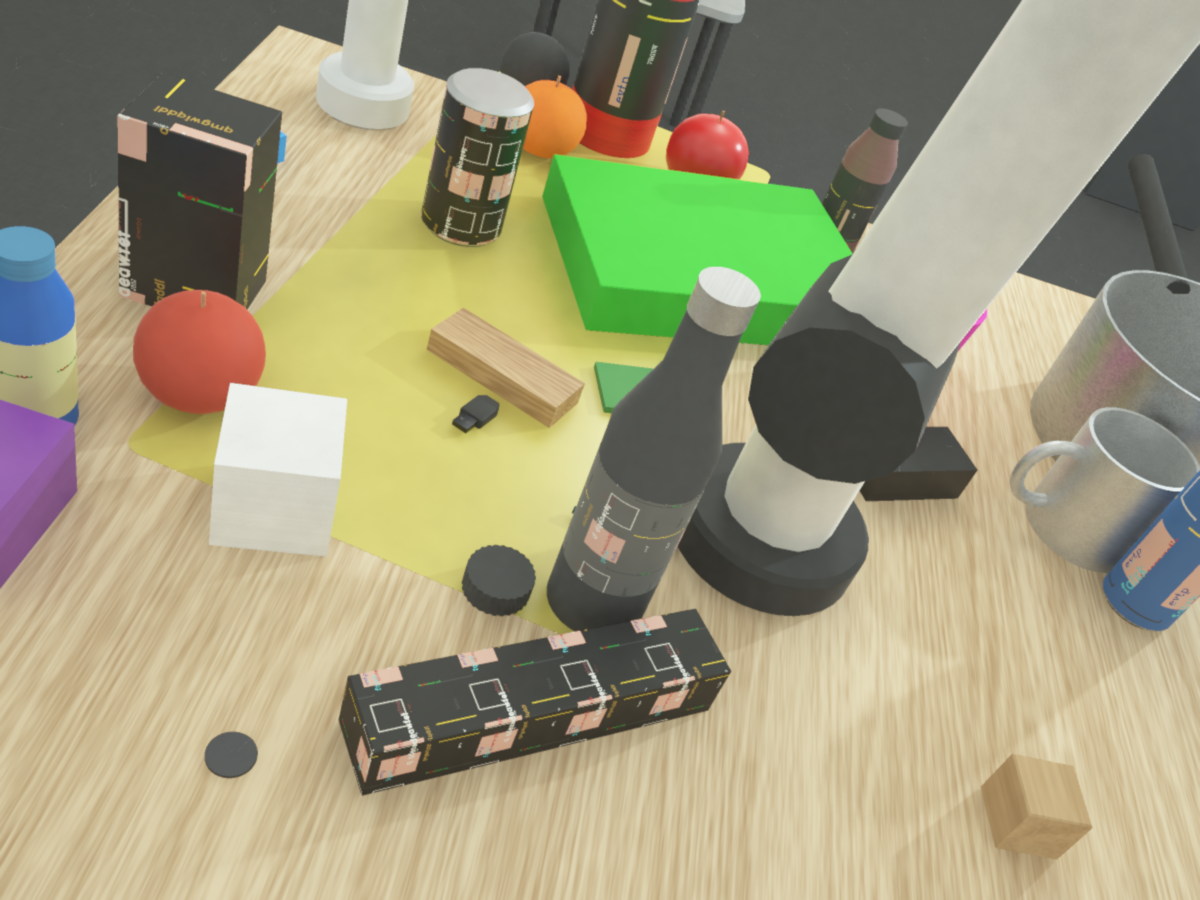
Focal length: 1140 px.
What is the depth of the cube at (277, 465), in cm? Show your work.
True span ~ 8.9 cm
Opposite edges: (266, 550), (287, 391)
Span in pixels = sqrt((287 - 266)**2 + (550 - 391)**2) = 160 px
Depth = focal length * true span / span in pixels = 1140 * 8.9 / 160 = 63.4 cm
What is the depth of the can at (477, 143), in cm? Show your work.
True span ~ 13.2 cm
Opposite edges: (453, 243), (495, 72)
Span in pixels = sqrt((495 - 453)**2 + (243 - 72)**2) = 176 px
Depth = focal length * true span / span in pixels = 1140 * 13.2 / 176 = 85.5 cm
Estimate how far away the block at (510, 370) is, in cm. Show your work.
True span ~ 11.1 cm
Opposite edges: (437, 324), (571, 408)
Span in pixels = sqrt((571 - 437)**2 + (408 - 324)**2) = 158 px
Depth = focal length * true span / span in pixels = 1140 * 11.1 / 158 = 80.1 cm
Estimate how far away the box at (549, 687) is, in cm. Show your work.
True span ~ 20.2 cm
Opposite edges: (344, 738), (717, 647)
Span in pixels = sqrt((717 - 344)**2 + (738 - 647)**2) = 384 px
Depth = focal length * true span / span in pixels = 1140 * 20.2 / 384 = 60.0 cm
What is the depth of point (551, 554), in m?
0.69
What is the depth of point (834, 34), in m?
3.81
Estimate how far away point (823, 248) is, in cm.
96.9
